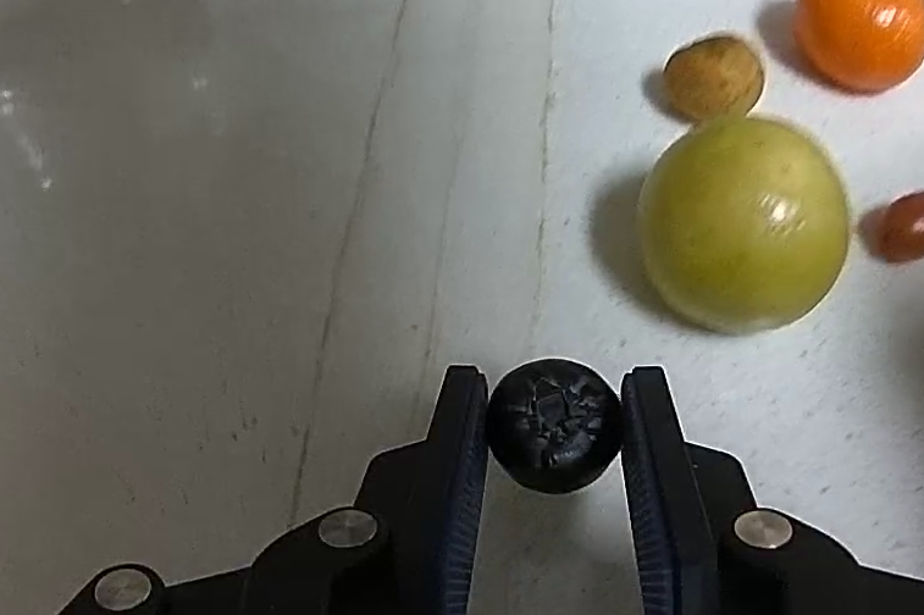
Input: Which way does the small amber fruit @ (714, 76) slide in the picture if it's pulled away from the wrinkled dark berry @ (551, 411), right or left?
Output: right
Input: Viewed from the camera, which direction does the small amber fruit @ (714, 76) move if it trades places with the wrinkled dark berry: left or right?
Output: left
Input: Picture a shutter sliding down over the image from the top. Which gets covered first: the small amber fruit @ (714, 76) or the wrinkled dark berry?
Output: the small amber fruit
